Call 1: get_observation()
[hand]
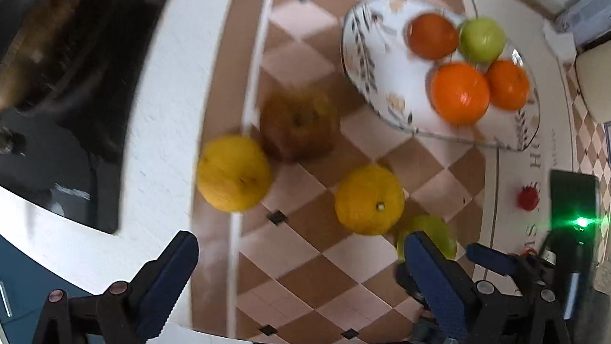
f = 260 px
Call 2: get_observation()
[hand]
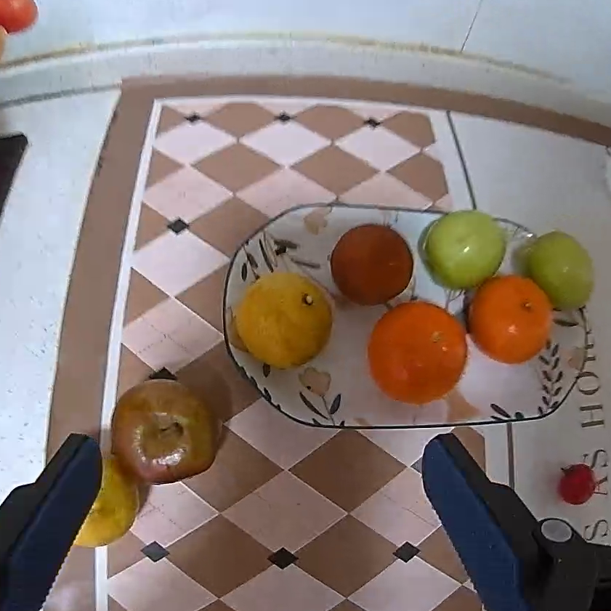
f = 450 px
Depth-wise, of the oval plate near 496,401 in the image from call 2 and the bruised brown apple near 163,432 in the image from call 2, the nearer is the bruised brown apple.
